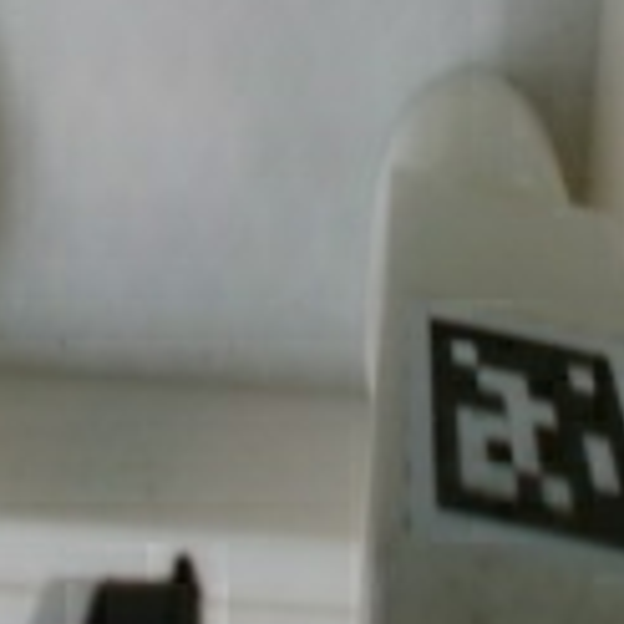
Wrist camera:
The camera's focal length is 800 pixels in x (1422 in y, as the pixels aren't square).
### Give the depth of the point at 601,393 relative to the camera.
Around 7.8 centimetres.

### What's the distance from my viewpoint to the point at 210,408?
That's 14.5 centimetres.

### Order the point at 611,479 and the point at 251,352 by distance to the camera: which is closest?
The point at 611,479, by the look of it.

